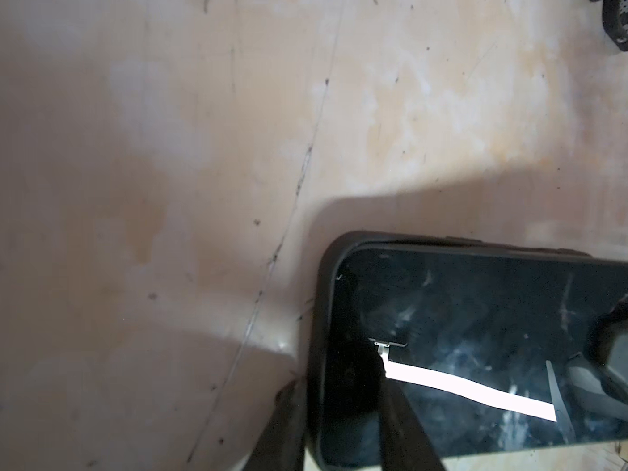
**What's the depth to the phone seen at [489, 333], in centimetres?**
Close to 10.1 cm.

**Is the spot at pixel [605, 326] at a shallower depth than the spot at pixel [225, 44]? Answer yes or no.**
No

**What distance separates the phone seen at [489, 333] from the spot at pixel [333, 56], in centimetres?**
I'd say 10.0 cm.

**what depth is the spot at pixel [157, 445] at
In centimetres, please.**
Close to 7.9 cm.

**Next: the spot at pixel [284, 423] or the spot at pixel [386, 134], which is closer to the camera?**
The spot at pixel [284, 423] is the nearer one.

**Depth to the spot at pixel [558, 431], please. In centimetres, please.**
The spot at pixel [558, 431] sits about 11.3 cm away.

